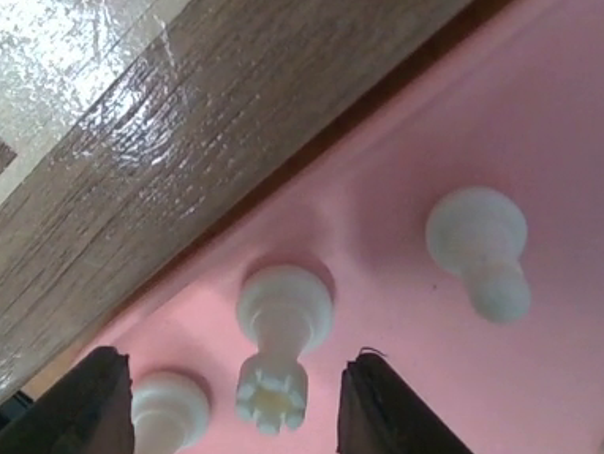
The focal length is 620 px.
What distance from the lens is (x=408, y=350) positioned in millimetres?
123

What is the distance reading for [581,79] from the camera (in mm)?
96

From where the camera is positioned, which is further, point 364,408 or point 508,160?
point 508,160

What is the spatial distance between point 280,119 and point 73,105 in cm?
2.8

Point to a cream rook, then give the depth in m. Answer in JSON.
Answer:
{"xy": [280, 345], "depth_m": 0.109}

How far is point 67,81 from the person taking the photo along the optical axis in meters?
0.08

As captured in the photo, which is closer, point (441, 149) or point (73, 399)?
point (73, 399)

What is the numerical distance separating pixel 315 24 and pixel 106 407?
0.05 meters

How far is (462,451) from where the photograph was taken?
0.07 m

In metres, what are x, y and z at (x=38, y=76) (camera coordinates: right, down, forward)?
(-0.035, -0.020, 0.078)

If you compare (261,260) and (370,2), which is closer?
(370,2)

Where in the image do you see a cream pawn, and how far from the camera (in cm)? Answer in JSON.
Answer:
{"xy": [483, 247], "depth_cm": 10.4}

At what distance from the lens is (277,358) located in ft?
0.34

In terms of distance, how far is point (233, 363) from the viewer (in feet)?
0.42

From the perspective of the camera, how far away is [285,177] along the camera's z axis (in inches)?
3.73

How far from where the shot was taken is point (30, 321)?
9.8 centimetres

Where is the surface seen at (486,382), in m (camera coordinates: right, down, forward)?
(0.035, 0.029, 0.125)

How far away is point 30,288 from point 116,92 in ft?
0.12

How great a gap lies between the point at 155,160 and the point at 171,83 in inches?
0.45
